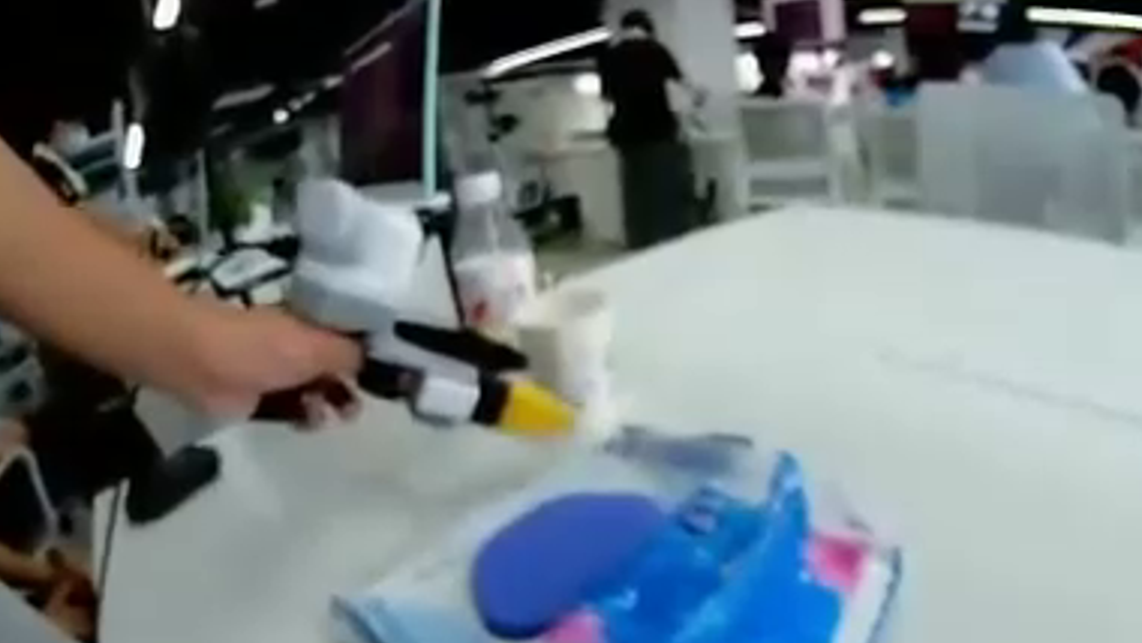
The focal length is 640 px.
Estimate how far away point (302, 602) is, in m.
0.310
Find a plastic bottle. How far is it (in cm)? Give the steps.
Location: (488, 241)
Endpoints: (455, 258), (529, 247)
Size in pixels = √((529 - 455)² + (258 - 247)²) = 75 px
Real size ≈ 5.7 cm
Depth = focal length × real size / size in pixels = 640 × 5.7 / 75 = 48.6 cm
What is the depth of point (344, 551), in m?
0.350
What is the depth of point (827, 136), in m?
2.474
